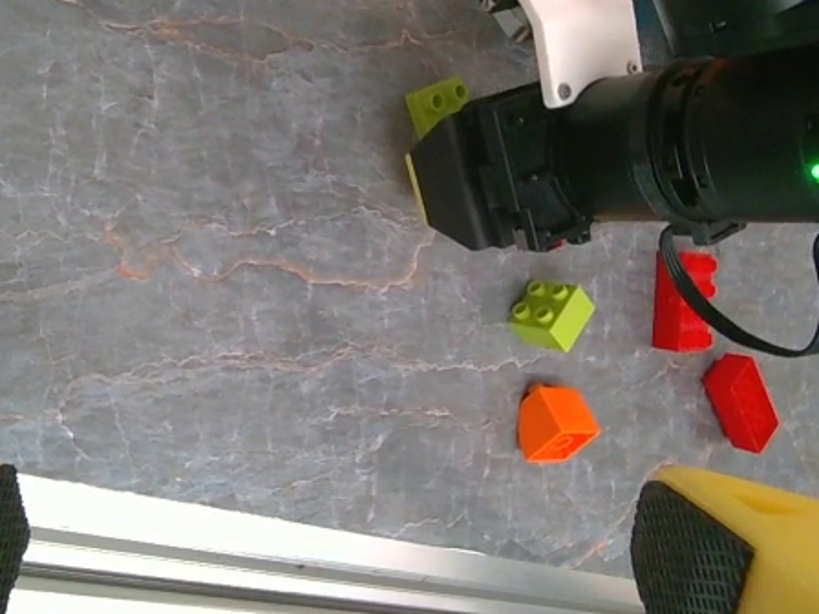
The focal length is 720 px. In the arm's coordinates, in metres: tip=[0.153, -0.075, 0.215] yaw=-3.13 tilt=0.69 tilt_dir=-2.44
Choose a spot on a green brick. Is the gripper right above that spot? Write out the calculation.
Green brick: pixel (554, 313)
Going straight down, the gripper lands at: (35, 312)
Offset right in the image: about 0.254 m
Offset up in the image: about -0.020 m
Image right, in the arm's axes = (cos(yaw), sin(yaw)) = (cos(-3.13), sin(-3.13)) = (-1.000, -0.012)
Image up, in the arm's axes = (-sin(yaw), cos(yaw)) = (0.012, -1.000)
Move = offset right * image right + offset up * image up = 0.254 * (-1.000, -0.012) + (-0.020) * (0.012, -1.000) = (-0.254, 0.017) m
Goal = tip + move = (0.153, -0.075) + (-0.254, 0.017) = (-0.101, -0.058) m
Length of the move = sqrt((-0.254)^2 + 0.017^2) = 0.255 m
Lined up (within 0.02 m)? 0.255 >= 0.02, so no
